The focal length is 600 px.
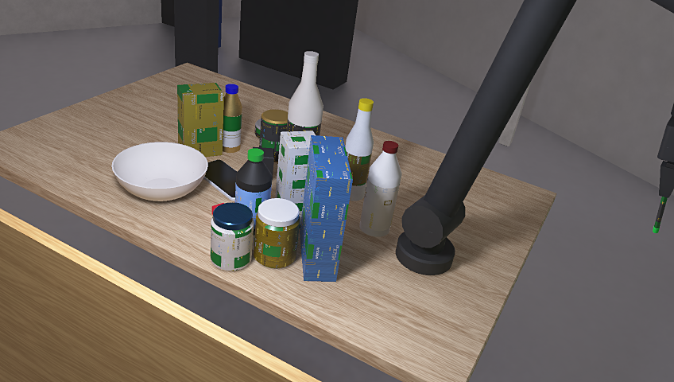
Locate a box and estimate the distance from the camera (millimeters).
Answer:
(201, 117), 1375 millimeters

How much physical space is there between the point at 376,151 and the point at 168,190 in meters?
0.587

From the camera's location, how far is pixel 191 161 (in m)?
1.338

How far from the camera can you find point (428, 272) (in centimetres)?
115.4

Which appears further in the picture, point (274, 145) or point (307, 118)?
point (274, 145)

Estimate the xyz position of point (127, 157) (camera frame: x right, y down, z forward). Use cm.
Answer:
(-45.3, -7.1, 129.9)

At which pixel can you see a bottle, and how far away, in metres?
(231, 119), 1.421 metres

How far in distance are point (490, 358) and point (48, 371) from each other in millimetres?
1361

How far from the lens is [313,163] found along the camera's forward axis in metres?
1.041

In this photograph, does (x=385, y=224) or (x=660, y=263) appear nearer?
(x=385, y=224)

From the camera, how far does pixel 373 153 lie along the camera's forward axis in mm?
1558

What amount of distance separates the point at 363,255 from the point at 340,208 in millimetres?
198

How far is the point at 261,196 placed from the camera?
1.157 m

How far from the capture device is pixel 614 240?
2.624 m

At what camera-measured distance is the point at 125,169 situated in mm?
1287

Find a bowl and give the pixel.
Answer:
(160,170)

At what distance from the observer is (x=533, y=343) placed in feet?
6.633

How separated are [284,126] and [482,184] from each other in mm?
511

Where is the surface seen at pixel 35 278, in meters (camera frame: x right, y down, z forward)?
(-0.464, 0.135, 0.923)
